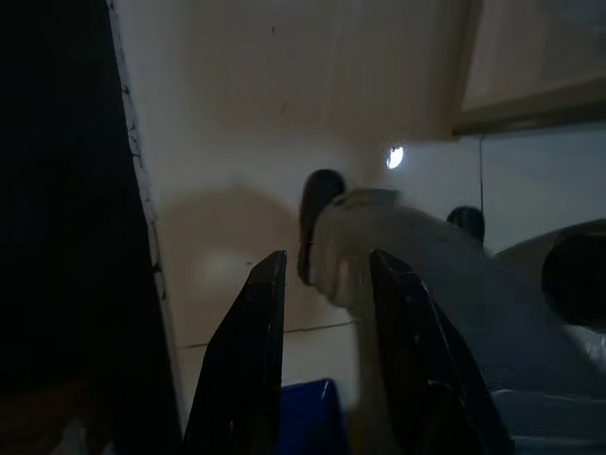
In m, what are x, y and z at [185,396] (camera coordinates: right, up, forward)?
(-0.206, -0.289, 0.653)

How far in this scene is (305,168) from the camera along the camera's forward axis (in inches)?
24.02

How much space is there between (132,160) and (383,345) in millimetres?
573

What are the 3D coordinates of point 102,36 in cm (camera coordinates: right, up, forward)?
(-28.8, 26.9, 54.3)

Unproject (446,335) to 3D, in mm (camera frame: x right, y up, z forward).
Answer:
(28, -22, 78)

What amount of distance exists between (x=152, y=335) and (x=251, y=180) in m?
0.300

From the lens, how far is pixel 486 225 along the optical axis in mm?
669

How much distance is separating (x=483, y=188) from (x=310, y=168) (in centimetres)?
30.0

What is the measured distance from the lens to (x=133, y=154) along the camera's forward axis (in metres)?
0.576

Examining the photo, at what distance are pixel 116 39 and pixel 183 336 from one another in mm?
462

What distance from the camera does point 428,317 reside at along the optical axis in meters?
0.081

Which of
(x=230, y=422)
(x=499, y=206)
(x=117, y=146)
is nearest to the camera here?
(x=230, y=422)

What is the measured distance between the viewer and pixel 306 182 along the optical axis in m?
0.613

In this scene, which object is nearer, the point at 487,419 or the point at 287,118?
the point at 487,419

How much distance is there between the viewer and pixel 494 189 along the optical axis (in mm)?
659

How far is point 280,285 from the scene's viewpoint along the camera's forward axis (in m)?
0.094

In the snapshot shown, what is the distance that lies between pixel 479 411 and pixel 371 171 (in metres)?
0.578

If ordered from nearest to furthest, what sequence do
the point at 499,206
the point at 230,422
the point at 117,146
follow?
the point at 230,422 < the point at 117,146 < the point at 499,206

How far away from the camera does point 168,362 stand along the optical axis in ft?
2.098

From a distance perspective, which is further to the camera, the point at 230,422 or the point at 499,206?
the point at 499,206

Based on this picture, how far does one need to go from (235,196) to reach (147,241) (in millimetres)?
154

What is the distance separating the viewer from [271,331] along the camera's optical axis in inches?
3.09
